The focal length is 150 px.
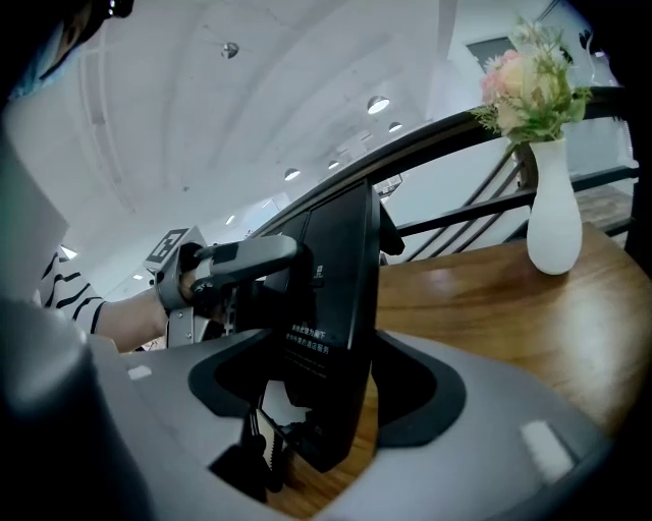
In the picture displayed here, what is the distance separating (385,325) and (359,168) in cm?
42.3

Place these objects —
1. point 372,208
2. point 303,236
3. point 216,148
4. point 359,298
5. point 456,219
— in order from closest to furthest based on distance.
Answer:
1. point 359,298
2. point 372,208
3. point 303,236
4. point 456,219
5. point 216,148

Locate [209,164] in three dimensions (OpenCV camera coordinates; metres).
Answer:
(-3.137, -2.549, 3.180)

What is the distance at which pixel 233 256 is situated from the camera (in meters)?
0.13

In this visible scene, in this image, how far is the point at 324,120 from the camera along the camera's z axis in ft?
12.23

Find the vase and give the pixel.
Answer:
(556, 209)

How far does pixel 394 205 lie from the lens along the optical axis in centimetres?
176.2

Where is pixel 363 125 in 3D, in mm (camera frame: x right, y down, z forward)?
(1254, -4470, 4146)

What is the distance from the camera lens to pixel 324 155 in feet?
17.19

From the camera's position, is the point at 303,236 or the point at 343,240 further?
the point at 303,236

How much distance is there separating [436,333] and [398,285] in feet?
0.56

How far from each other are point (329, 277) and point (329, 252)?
19 millimetres

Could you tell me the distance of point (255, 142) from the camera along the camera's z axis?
355.5cm

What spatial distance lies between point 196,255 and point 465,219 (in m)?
0.60

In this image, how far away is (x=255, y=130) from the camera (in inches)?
125.93

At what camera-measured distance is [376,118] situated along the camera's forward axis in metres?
3.86

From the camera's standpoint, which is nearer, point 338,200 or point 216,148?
point 338,200

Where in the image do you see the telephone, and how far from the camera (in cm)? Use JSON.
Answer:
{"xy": [336, 306], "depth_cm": 10.1}

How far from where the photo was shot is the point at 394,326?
0.28 metres
